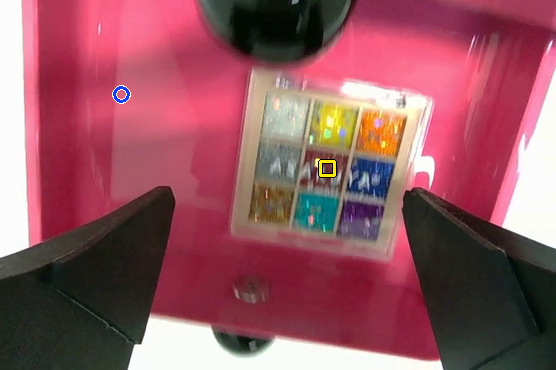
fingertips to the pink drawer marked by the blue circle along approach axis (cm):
4
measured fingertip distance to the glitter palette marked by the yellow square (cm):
2
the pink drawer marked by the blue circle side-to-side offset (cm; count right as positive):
-7
